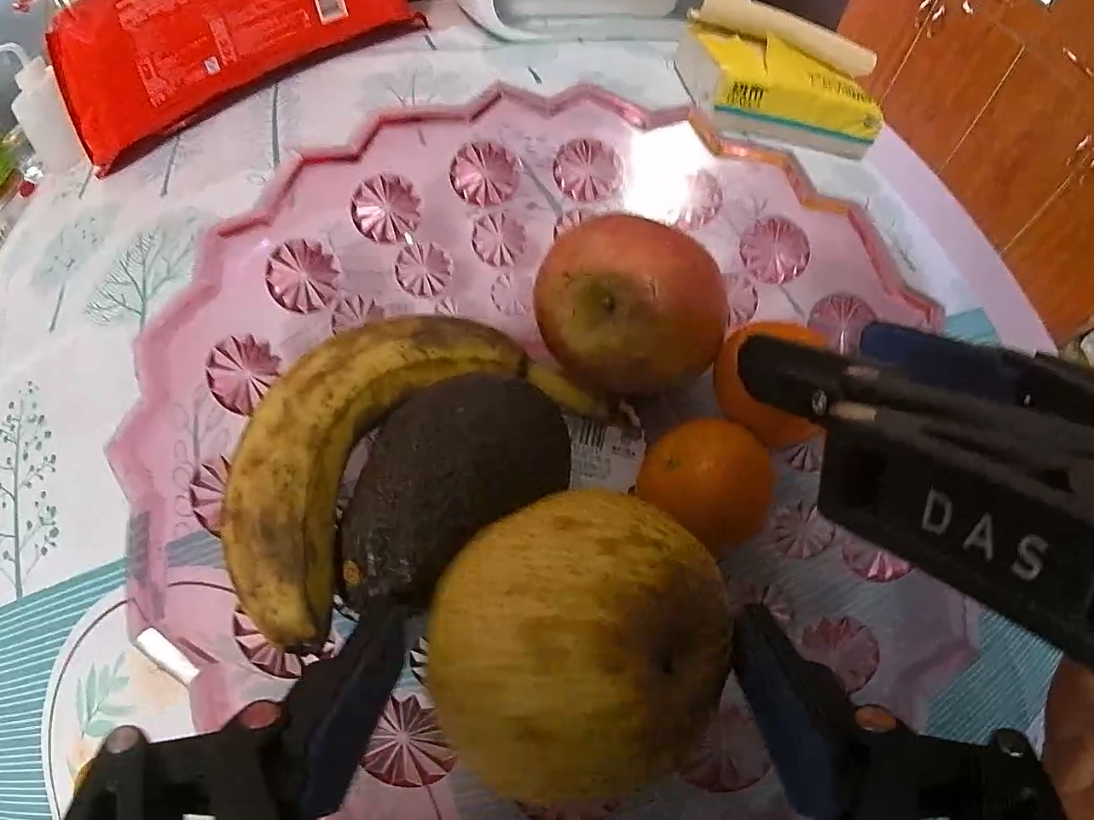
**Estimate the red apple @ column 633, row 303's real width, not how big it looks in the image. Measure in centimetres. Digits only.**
6.6

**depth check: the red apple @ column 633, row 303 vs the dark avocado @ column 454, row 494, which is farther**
red apple

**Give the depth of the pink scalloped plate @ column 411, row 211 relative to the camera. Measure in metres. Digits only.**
0.183

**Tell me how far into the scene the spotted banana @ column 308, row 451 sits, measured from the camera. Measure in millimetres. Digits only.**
125

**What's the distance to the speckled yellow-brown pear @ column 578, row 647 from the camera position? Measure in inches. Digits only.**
2.9

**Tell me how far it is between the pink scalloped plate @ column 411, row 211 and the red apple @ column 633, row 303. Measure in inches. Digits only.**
3.9

